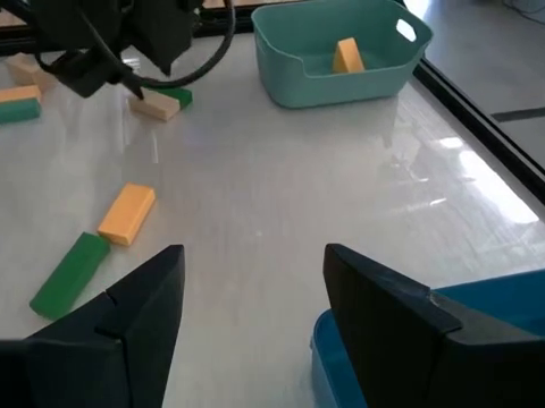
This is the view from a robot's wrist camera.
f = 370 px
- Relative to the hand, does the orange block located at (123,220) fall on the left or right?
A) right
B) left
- B
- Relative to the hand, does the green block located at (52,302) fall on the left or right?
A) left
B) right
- A
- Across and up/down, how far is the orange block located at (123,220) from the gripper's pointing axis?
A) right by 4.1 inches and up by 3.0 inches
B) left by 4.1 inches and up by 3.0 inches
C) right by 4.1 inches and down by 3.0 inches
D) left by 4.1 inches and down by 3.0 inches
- D
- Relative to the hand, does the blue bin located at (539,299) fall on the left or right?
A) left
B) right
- B
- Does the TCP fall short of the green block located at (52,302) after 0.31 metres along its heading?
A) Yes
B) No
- B
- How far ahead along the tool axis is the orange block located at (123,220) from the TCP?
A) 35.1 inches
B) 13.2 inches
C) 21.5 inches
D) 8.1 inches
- D
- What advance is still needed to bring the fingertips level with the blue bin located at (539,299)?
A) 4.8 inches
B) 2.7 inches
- A
